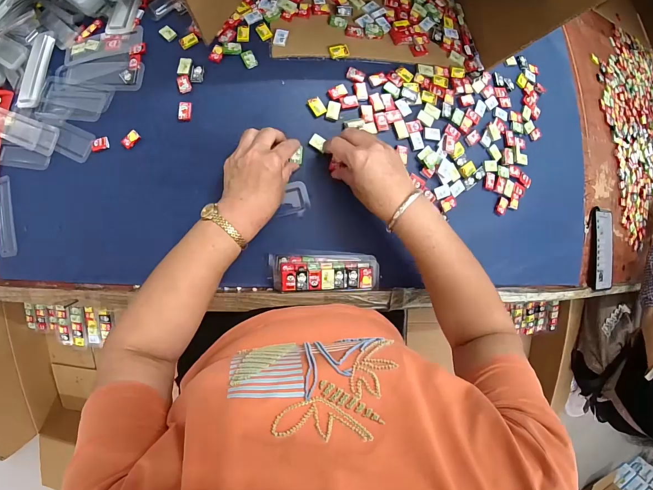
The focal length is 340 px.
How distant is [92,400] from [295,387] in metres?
0.182

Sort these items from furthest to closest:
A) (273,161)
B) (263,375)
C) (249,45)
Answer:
(249,45), (273,161), (263,375)

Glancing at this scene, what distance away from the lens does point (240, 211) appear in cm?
37.3

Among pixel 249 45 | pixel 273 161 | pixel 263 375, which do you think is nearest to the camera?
pixel 263 375

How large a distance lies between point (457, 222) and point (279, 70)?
34.4 centimetres

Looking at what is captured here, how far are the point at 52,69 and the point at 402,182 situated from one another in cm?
55.5

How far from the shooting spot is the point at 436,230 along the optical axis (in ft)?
1.251

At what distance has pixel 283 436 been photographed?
0.210 m

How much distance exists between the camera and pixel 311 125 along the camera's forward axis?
1.482 feet

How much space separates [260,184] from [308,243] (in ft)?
0.384

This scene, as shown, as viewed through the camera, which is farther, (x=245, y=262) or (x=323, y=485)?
(x=245, y=262)

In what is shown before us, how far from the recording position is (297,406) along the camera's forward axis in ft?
0.770

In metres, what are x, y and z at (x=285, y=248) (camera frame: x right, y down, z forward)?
(-0.056, 0.004, 0.462)

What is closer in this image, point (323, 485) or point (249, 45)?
point (323, 485)

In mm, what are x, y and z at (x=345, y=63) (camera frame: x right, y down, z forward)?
(38, -265, 454)

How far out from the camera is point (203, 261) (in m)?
0.348

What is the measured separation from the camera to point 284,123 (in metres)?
0.449

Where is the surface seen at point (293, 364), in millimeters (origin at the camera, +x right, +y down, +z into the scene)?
(-25, 98, 267)

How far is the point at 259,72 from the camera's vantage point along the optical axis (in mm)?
435

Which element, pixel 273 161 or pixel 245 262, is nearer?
pixel 273 161

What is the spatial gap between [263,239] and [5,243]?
44.2 cm

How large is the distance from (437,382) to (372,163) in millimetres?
241

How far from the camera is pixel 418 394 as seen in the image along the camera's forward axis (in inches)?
9.57
